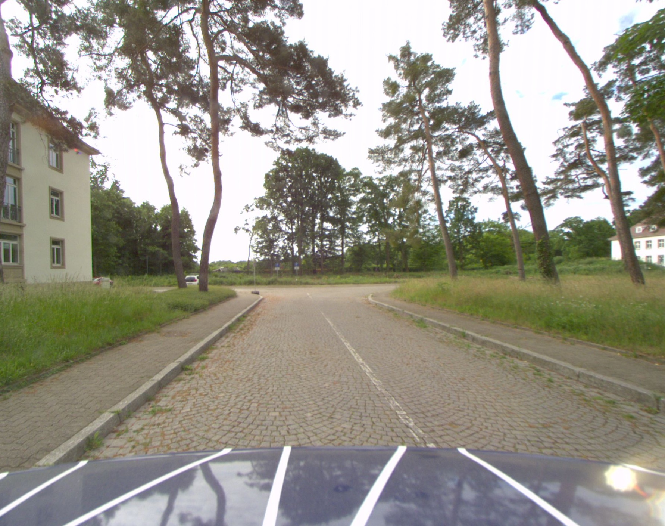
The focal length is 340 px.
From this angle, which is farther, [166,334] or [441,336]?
[441,336]

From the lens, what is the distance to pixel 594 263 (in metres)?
66.1

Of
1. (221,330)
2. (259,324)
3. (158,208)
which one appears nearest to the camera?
(221,330)

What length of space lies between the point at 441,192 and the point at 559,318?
2645 centimetres

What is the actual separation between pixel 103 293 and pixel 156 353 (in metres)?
2.66

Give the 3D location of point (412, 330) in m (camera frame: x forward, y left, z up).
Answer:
(10.43, -2.28, -2.02)

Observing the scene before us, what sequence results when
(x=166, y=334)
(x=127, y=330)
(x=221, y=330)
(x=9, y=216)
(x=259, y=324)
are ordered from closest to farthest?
(x=127, y=330) → (x=166, y=334) → (x=221, y=330) → (x=259, y=324) → (x=9, y=216)

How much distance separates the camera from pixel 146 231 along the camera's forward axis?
64887 mm

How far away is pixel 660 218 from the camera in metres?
40.7

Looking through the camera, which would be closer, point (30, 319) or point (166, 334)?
point (30, 319)

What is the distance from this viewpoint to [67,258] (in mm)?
22942

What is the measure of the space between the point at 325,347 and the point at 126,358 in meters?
4.12

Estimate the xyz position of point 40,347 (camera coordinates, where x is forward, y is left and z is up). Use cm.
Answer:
(524, 511, -147)

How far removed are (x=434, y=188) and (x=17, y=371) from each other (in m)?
29.8

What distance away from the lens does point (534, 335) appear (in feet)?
27.6

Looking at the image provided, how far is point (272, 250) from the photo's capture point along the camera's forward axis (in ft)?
226

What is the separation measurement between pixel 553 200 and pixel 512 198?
14242 mm

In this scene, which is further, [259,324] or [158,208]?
[158,208]

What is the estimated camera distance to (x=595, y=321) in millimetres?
7813

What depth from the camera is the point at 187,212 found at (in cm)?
6833

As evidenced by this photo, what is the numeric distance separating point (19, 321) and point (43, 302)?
1.72 ft

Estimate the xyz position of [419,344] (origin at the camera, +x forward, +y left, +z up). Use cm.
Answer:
(833, -198, -194)

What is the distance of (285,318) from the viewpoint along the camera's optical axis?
12.3m
